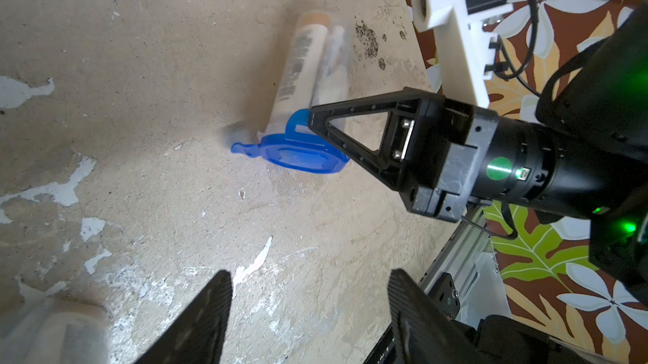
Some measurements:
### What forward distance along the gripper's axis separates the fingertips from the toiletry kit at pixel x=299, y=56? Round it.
7 in.

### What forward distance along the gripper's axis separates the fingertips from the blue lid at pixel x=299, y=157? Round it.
5 in.

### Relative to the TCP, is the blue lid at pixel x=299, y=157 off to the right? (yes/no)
no

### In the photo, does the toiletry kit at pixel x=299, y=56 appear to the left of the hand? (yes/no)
yes

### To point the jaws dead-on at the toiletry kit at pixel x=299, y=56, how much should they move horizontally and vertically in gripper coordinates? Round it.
Left by 1 in; up by 2 in.

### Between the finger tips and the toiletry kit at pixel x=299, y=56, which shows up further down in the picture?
The finger tips.

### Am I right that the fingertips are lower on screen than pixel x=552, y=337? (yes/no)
No.

